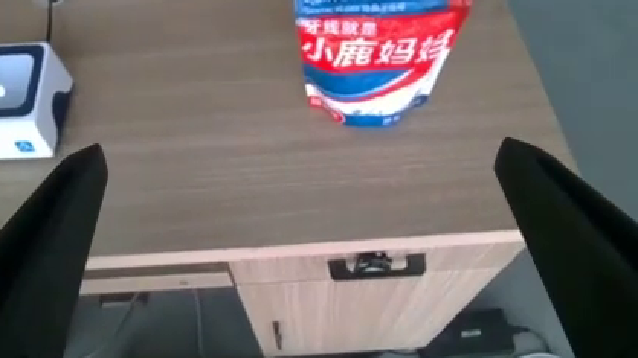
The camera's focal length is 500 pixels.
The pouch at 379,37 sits 45.0cm from the camera.
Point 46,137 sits 49.3cm from the camera.
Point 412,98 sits 52.6cm from the camera.
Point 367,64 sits 47.7cm from the camera.
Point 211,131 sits 53.9cm from the camera.
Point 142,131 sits 53.6cm from the camera.
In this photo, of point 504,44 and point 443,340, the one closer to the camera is point 504,44.
